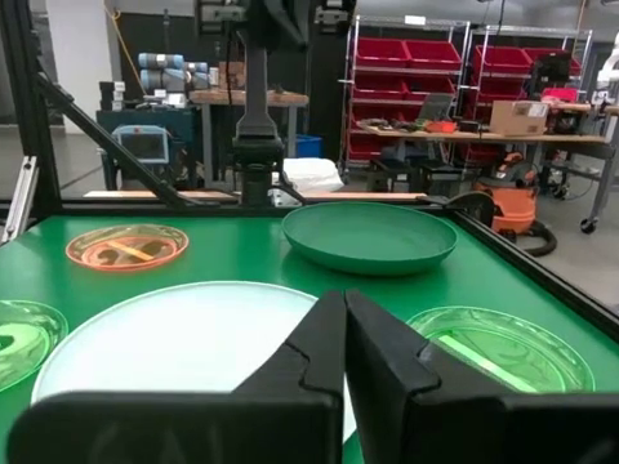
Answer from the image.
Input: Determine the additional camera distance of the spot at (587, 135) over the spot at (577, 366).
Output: 2.77 m.
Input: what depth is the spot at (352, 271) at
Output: 0.52 m.
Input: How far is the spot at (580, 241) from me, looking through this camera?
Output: 2.96 m.
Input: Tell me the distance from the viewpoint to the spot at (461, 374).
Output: 0.06 m.
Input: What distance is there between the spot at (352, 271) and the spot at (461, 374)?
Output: 0.46 m.
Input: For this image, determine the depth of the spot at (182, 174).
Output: 2.29 m.
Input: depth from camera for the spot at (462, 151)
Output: 3.30 m.
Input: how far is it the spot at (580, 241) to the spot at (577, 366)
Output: 3.08 m.
